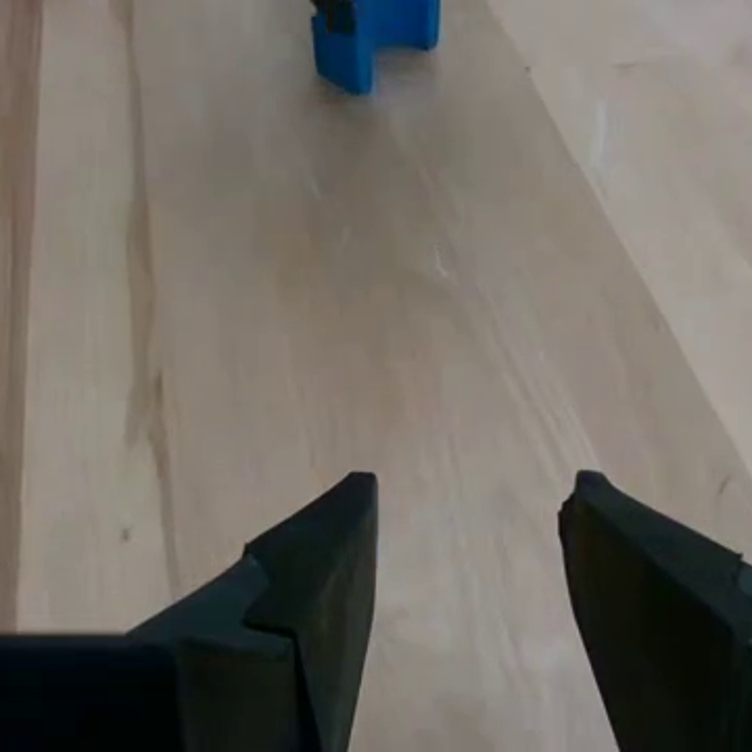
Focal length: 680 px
Q: Should the end effector go left or right so it's aligned with the blue curved block?
A: left
Q: From the fingertips, how far forward (along the gripper axis) is the blue curved block?
A: 283 mm
